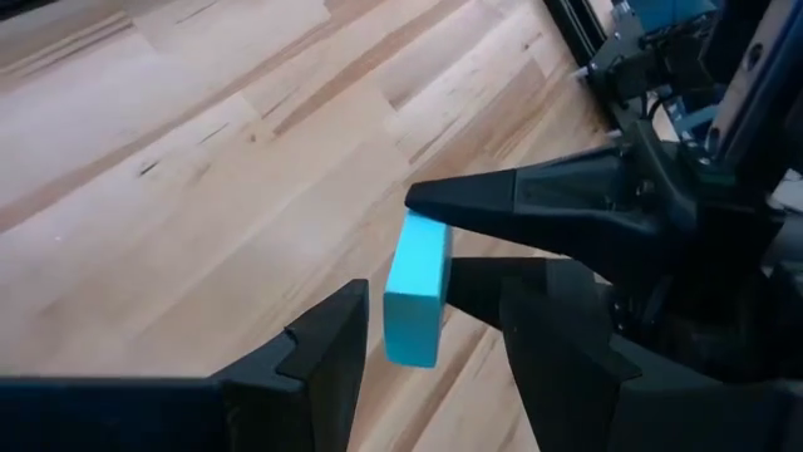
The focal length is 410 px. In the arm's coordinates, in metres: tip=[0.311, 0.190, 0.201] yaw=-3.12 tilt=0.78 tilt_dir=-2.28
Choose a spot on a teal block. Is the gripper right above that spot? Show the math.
Teal block: at (417, 299)
Spot straight below the gripper: (434, 300)
Error right in the picture ≈ -0.005 m
Error up in the picture ≈ 0.000 m
Picture right, in the arm's axes = (cos(yaw), sin(yaw)) = (cos(-3.12), sin(-3.12)) = (-1.000, -0.022)
Picture up, in the arm's axes = (-sin(yaw), cos(yaw)) = (0.022, -1.000)
Move = error right × picture right + error up × picture up = -0.005 × (-1.000, -0.022) + 0.000 × (0.022, -1.000) = (0.005, 0.000) m
Target = tip + move = (0.311, 0.190) + (0.005, 0.000) = (0.316, 0.190) m
Distance to move = √(0.005² + 0.000²) = 0.005 m
Lined up (within 0.02 m)? 0.005 < 0.02, so yes
